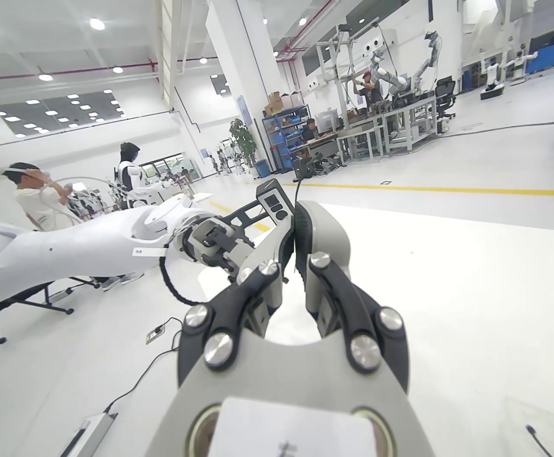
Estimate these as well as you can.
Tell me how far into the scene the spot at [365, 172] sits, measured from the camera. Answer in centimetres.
~340.0cm
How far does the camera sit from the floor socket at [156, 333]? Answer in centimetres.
~144.8cm
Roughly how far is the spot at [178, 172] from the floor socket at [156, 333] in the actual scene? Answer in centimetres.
~635.4cm
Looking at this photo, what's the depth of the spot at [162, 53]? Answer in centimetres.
~572.2cm
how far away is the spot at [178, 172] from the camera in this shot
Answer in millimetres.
~6597mm
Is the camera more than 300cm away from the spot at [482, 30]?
yes
